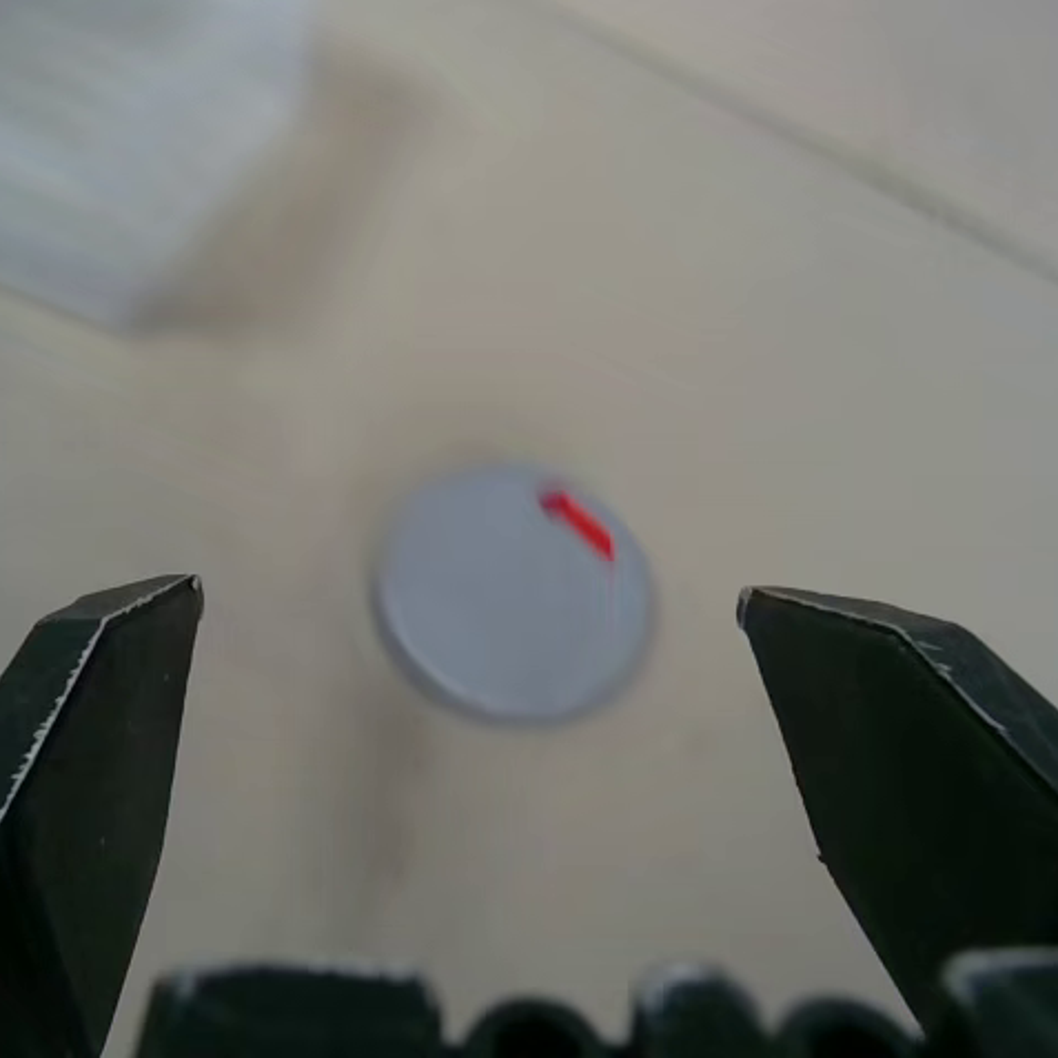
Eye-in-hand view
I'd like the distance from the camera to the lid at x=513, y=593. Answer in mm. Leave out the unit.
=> 177
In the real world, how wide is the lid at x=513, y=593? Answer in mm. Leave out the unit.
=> 57
